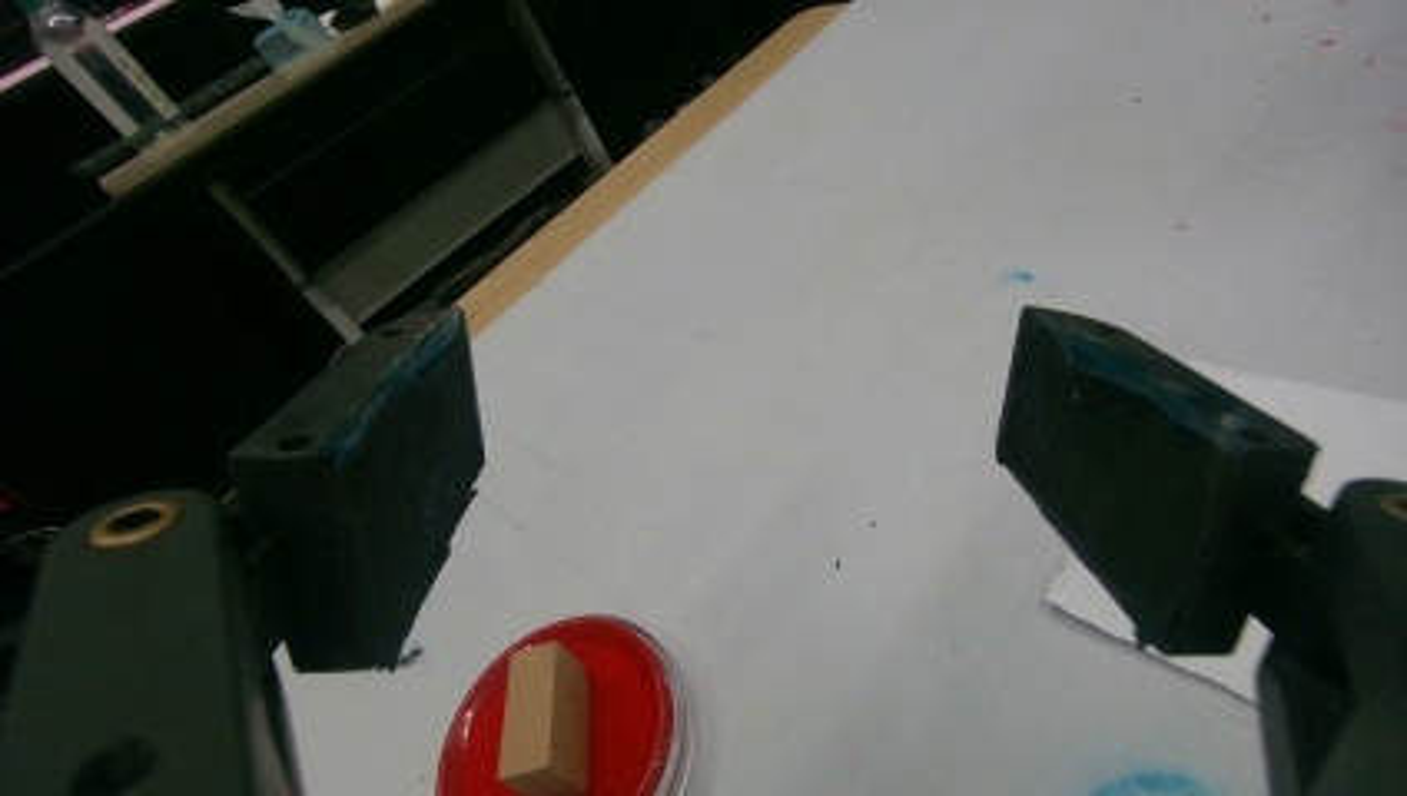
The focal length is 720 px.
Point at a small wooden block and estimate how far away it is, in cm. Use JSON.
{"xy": [545, 714], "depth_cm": 18.8}
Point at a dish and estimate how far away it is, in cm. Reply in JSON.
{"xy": [642, 704], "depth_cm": 20.7}
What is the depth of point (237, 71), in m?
1.140
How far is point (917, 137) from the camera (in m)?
0.389
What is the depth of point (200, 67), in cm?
119.9
